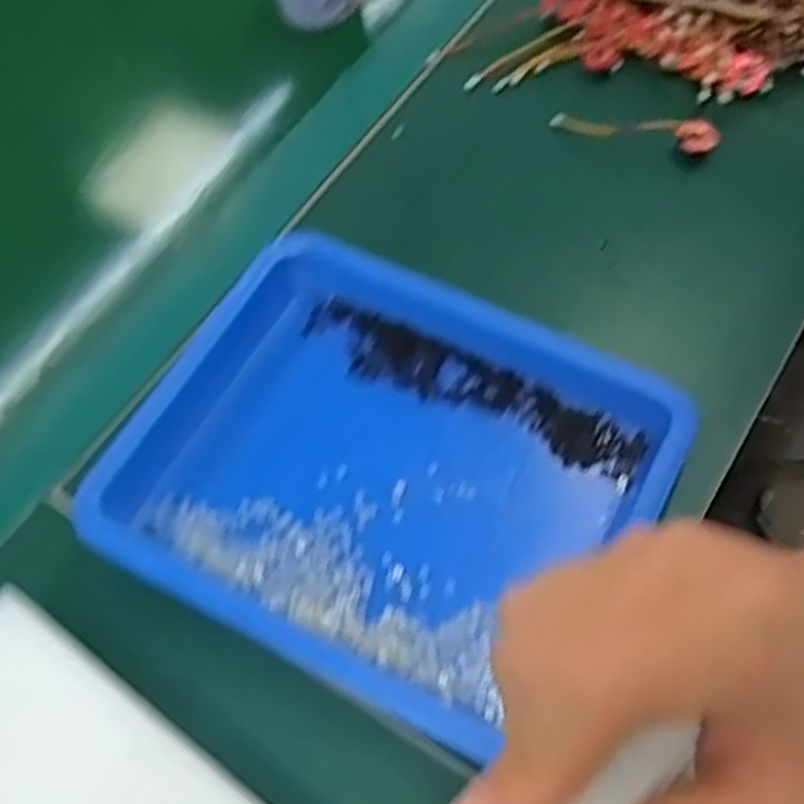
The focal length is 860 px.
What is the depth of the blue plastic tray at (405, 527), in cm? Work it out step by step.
Edges: (236, 284), (653, 520)
True size: about 20.6 cm
Size in pixels = sqrt((653 - 236)^2 + (520 - 284)^2) = 479 px
Depth = focal length * true size / size in pixels = 860 * 20.6 / 479 = 37.0 cm
